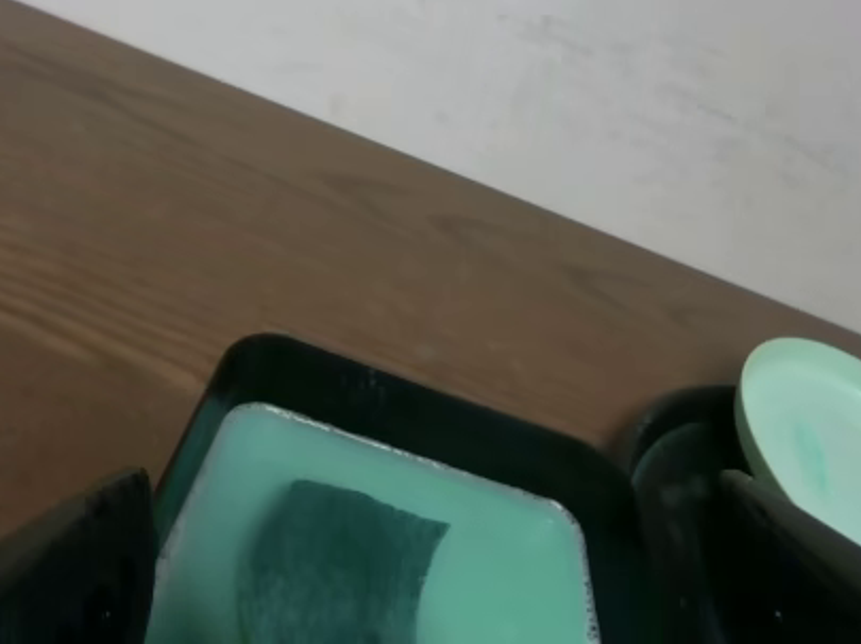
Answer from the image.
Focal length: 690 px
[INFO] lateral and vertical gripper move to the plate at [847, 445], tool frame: Right by 27.0 cm, down by 23.0 cm.
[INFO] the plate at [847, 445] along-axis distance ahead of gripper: 27.6 cm.
